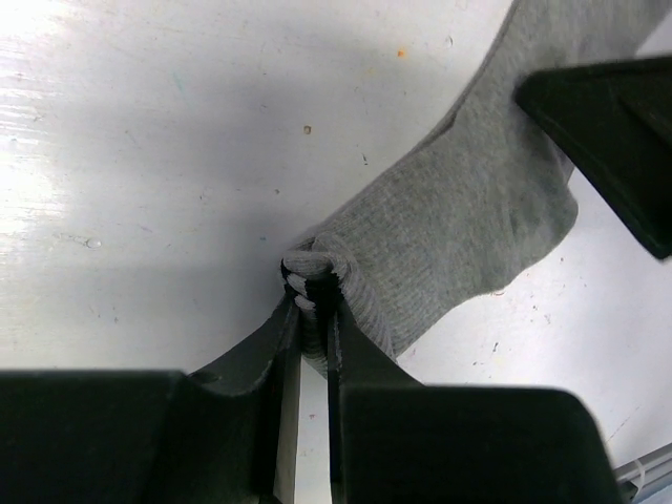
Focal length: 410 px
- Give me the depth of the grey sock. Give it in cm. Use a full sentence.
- The distance from the camera to the grey sock comes out to 18.2 cm.
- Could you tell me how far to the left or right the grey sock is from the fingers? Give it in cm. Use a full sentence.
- The sideways correction needed to align the end effector with the grey sock is 6.9 cm to the right.
